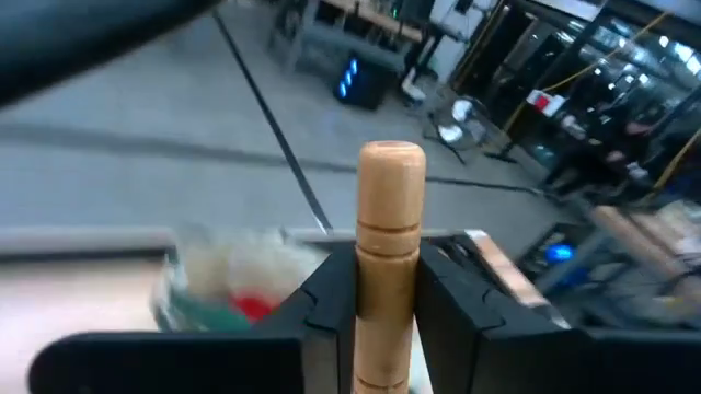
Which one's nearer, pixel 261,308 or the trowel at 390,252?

the trowel at 390,252

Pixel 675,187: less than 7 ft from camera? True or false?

false

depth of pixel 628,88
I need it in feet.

~12 ft

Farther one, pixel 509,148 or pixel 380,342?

pixel 509,148

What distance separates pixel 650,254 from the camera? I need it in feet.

~5 ft

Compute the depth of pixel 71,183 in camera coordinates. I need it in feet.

~5 ft

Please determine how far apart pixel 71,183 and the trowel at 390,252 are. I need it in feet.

~6 ft

